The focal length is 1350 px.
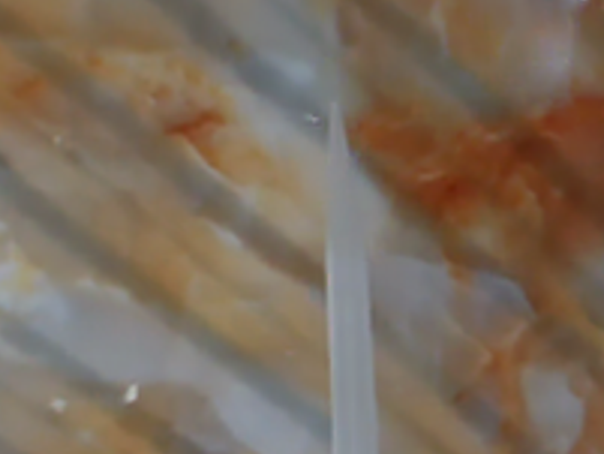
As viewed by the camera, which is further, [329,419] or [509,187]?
[329,419]

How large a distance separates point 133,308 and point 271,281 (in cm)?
4.7

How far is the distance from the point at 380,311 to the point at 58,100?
0.124m

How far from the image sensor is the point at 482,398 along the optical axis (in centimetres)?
46.7

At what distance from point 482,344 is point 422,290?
0.029 metres

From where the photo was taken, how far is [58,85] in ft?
1.388

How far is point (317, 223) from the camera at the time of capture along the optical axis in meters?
0.442

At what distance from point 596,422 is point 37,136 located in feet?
0.700

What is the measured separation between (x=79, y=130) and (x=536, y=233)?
15.0 centimetres

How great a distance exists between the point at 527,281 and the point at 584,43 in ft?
0.268

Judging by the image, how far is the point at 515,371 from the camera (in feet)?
1.518

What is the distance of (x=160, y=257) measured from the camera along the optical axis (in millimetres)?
446

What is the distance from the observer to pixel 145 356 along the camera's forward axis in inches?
18.13

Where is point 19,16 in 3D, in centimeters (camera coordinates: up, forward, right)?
(6.3, 41.5, -8.4)

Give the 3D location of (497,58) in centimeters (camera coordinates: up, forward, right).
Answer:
(5.2, 41.9, 6.0)

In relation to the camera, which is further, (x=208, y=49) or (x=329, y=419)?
(x=329, y=419)

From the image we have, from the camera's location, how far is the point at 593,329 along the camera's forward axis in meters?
0.456

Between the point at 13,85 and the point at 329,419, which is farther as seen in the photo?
the point at 329,419

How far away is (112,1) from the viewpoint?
16.26 inches

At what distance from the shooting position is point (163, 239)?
1.454 ft

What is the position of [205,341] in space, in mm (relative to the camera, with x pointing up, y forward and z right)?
(-39, 458, -32)
